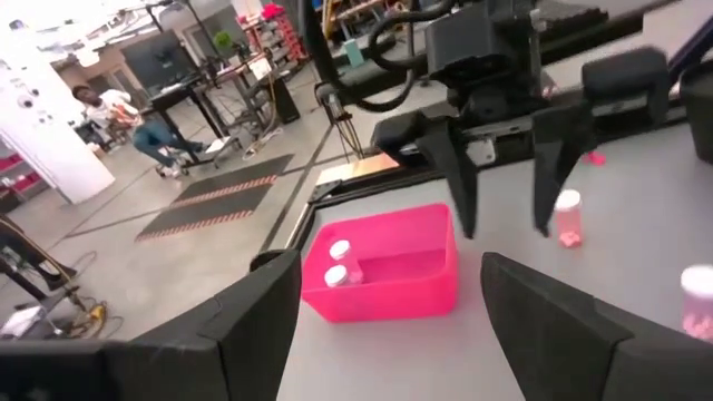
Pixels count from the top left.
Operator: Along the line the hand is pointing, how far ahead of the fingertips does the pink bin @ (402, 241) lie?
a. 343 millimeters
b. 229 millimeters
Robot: a. 343 millimeters
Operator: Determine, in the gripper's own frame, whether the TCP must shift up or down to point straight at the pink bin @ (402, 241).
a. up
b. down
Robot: b. down
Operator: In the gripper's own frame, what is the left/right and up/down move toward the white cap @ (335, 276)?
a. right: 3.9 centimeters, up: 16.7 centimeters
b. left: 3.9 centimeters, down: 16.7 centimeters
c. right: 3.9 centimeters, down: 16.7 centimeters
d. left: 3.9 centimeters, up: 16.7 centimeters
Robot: b. left: 3.9 centimeters, down: 16.7 centimeters
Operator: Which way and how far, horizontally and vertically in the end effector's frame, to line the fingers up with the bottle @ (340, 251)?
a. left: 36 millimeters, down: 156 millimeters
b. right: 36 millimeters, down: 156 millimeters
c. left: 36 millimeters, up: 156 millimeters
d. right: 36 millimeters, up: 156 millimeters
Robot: a. left: 36 millimeters, down: 156 millimeters
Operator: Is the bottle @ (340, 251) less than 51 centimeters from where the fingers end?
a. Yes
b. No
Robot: a. Yes
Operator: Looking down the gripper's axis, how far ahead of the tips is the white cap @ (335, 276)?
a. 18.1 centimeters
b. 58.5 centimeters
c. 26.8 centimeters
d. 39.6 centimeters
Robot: c. 26.8 centimeters
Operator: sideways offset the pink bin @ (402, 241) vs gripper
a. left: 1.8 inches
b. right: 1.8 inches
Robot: b. right: 1.8 inches
